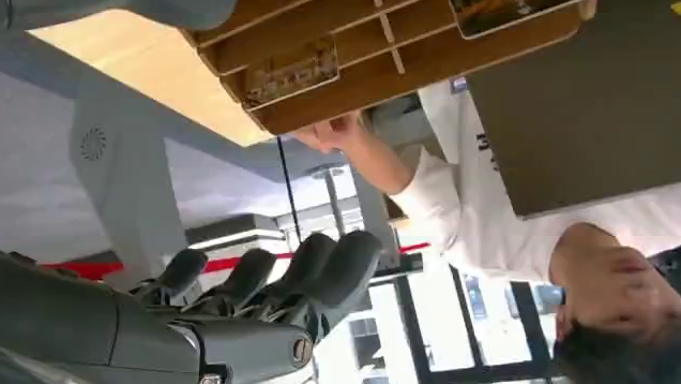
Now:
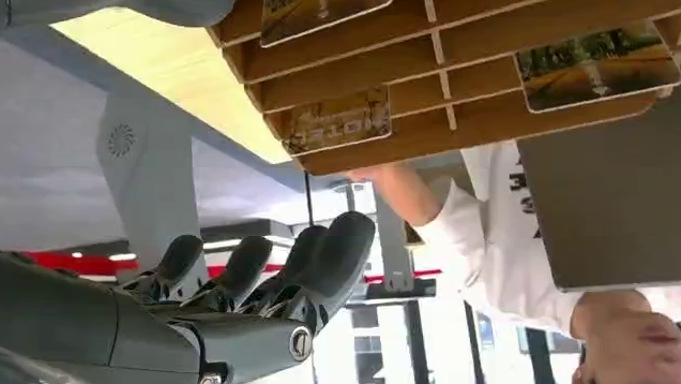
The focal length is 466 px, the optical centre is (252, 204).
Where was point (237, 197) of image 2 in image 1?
[218, 195]
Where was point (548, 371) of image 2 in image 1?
[539, 332]
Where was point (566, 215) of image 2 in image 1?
[520, 149]
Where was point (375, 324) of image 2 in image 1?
[368, 306]
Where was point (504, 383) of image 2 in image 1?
[499, 348]
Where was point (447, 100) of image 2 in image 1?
[390, 43]
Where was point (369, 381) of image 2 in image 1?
[369, 362]
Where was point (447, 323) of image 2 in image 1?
[438, 298]
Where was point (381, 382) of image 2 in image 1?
[380, 362]
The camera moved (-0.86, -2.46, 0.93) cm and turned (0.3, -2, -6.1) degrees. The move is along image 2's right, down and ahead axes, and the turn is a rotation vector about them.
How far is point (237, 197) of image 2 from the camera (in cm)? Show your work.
Same point in image 1: (218, 195)
Lens distortion: small
Corrected for the turn = (218, 195) rotated by (-0.3, 2, 6.1) degrees = (235, 195)
Disparity in x = 235 - 237 = -2 px, too small to triangulate
Depth by eye: about 422.8 cm
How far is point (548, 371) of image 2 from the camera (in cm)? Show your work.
Same point in image 1: (539, 332)
Lens distortion: small
Corrected for the turn = (539, 332) rotated by (-0.3, 2, 6.1) degrees = (547, 369)
Disparity in y = 369 - 371 = -2 px, too small to triangulate
Depth by eye: about 427.8 cm
